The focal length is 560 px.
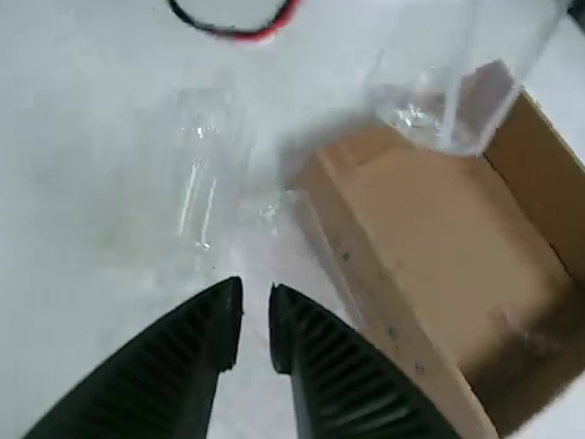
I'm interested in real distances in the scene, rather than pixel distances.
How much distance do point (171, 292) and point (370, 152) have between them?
0.462 ft

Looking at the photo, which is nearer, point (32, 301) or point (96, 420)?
point (96, 420)

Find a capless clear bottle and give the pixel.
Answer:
(202, 172)

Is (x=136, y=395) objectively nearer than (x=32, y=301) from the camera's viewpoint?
Yes

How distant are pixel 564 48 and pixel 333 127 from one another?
0.20m

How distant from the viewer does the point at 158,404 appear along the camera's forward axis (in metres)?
0.09

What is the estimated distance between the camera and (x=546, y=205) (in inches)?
13.29

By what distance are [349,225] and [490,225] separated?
100 millimetres

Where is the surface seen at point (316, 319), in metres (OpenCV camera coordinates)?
(0.005, 0.020, 0.116)

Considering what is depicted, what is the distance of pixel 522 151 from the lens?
33.8 centimetres

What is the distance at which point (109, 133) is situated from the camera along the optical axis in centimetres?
29.8

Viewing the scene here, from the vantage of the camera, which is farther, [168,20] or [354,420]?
[168,20]

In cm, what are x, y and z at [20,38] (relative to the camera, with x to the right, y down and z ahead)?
(-14.6, -9.8, 30.7)

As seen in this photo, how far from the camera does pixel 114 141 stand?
0.30 metres

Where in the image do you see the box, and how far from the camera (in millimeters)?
(375, 291), 284 millimeters

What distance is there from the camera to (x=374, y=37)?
370mm

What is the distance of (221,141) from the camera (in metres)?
0.31

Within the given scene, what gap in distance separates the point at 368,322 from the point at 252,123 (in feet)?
0.42

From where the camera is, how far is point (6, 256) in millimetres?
261
